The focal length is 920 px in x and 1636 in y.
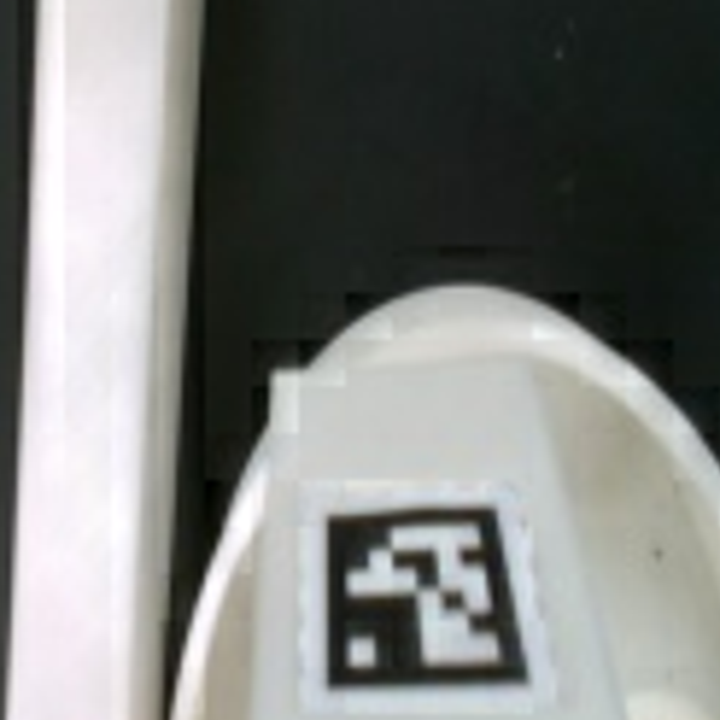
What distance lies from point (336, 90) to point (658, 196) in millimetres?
57

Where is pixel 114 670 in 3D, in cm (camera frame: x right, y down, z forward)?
(-3.9, 2.8, 14.4)

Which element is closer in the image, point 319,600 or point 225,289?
point 319,600

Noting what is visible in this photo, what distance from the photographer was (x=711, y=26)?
167 millimetres

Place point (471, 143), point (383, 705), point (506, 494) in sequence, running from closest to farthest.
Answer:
point (383, 705)
point (506, 494)
point (471, 143)

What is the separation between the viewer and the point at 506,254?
6.70 inches

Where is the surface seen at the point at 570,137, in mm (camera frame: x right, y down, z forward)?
(37, -22, 169)

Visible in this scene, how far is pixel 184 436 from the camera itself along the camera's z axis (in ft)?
0.566

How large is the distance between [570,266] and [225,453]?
0.215 feet

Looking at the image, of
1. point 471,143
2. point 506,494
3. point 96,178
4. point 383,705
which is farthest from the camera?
point 471,143

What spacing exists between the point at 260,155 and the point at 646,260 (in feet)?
0.227

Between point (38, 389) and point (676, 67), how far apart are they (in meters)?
0.112

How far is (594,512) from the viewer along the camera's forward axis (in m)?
0.163

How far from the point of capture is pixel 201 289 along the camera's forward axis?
0.564ft

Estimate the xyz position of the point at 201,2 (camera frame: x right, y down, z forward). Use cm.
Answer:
(-2.8, -3.6, 16.4)

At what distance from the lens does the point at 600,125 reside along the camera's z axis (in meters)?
0.169

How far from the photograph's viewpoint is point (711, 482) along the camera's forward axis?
0.147 m

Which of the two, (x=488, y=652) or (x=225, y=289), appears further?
(x=225, y=289)

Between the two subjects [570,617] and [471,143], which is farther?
[471,143]

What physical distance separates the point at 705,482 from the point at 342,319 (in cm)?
6.2

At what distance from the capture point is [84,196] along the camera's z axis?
13.9 cm

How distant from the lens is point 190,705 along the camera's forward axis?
5.74 inches
